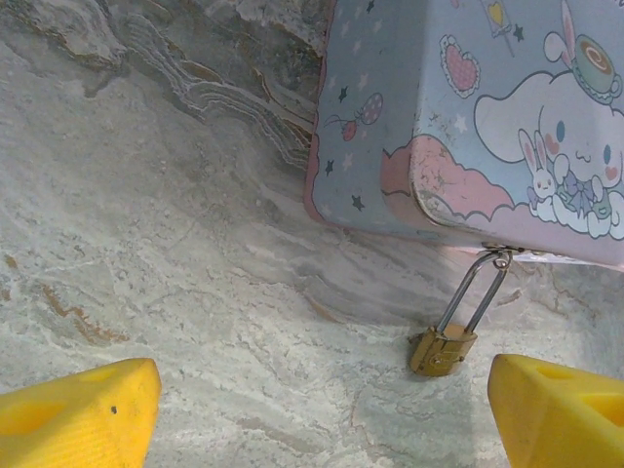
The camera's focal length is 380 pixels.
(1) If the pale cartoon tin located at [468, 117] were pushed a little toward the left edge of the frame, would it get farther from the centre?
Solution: no
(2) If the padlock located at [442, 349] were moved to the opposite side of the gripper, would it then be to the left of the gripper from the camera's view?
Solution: yes
